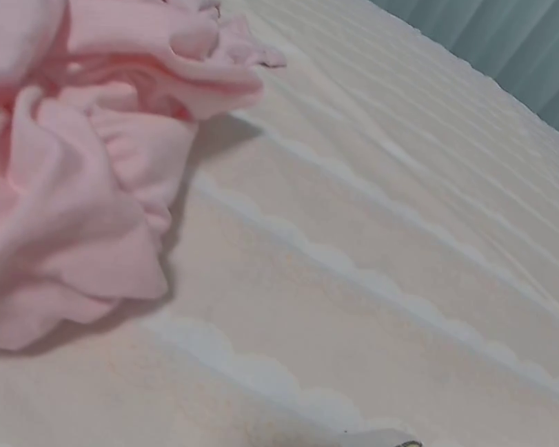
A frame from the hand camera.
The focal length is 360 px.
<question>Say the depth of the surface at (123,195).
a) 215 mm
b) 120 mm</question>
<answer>b</answer>
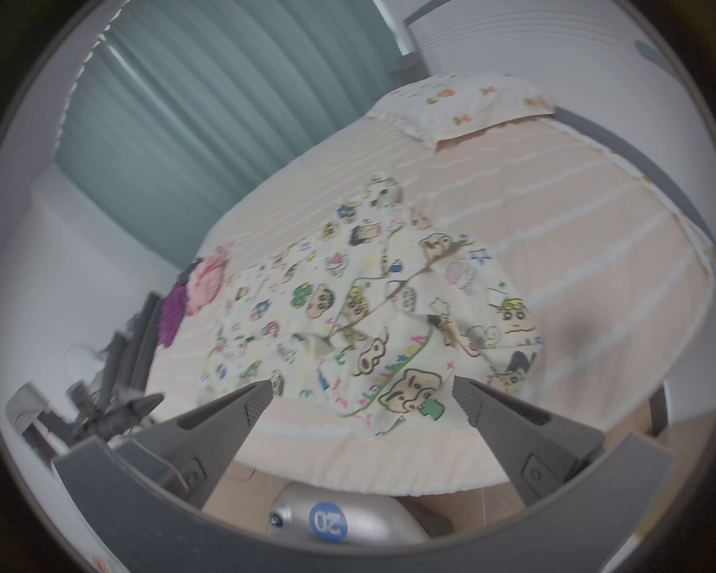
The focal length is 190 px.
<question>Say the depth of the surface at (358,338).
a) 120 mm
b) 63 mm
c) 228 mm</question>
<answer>c</answer>
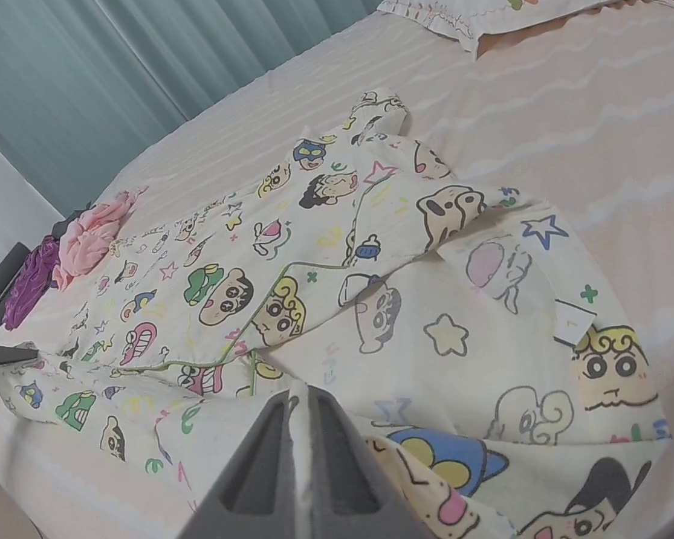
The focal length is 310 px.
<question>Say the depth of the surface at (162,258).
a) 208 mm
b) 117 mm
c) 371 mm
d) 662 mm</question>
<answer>c</answer>
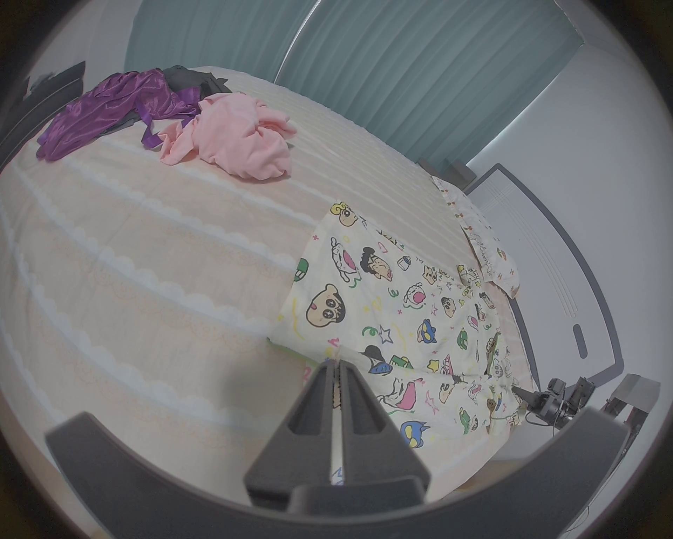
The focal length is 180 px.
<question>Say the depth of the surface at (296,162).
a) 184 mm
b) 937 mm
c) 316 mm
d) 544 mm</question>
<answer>c</answer>
